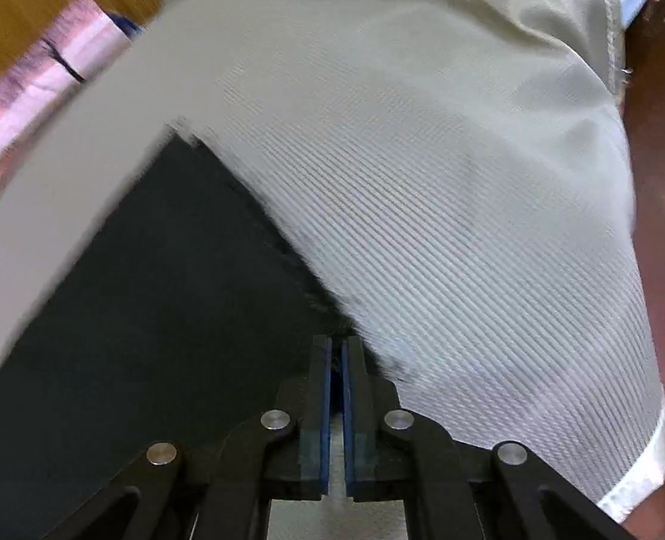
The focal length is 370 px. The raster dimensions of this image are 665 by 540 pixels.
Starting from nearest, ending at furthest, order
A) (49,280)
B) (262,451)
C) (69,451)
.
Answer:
(262,451) → (69,451) → (49,280)

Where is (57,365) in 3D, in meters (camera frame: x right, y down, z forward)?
(-0.194, 0.070, 0.202)

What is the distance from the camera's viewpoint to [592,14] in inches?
10.26

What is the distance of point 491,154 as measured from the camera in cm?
16.3

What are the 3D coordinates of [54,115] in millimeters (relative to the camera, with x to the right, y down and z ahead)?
(-373, -200, 357)

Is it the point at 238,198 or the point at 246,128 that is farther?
the point at 246,128

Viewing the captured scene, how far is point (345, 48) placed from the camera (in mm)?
226

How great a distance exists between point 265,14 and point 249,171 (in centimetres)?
19.5

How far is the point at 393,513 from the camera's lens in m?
0.12

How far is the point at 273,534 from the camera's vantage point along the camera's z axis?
0.13 meters

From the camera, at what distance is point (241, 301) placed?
17.1 cm

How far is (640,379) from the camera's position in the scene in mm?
112

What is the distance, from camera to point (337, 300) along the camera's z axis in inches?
6.27

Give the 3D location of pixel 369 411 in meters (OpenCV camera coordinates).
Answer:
(0.009, 0.035, 0.085)

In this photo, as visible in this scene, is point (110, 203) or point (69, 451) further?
point (110, 203)

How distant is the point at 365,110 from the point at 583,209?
0.426 ft

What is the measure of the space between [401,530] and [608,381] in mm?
101

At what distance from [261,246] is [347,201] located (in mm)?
48

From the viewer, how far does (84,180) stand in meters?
0.27

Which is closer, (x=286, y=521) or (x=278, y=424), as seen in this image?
(x=278, y=424)

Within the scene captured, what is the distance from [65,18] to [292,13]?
339 millimetres

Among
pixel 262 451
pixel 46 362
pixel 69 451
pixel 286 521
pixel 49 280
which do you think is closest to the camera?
pixel 262 451

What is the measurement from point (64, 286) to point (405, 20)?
37.9cm
